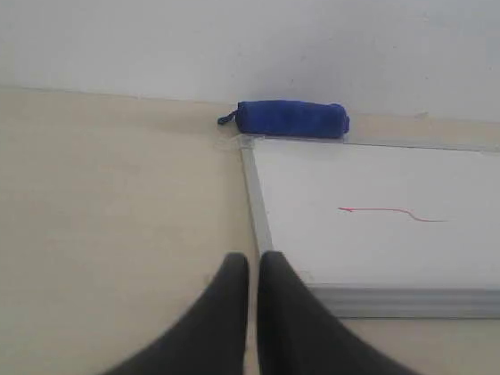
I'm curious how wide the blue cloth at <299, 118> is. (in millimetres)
46 mm
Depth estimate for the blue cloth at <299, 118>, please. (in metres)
0.578 m
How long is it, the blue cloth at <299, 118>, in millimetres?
165 mm
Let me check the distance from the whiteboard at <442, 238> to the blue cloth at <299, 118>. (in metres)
0.234 m
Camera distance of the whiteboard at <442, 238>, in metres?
0.443 m
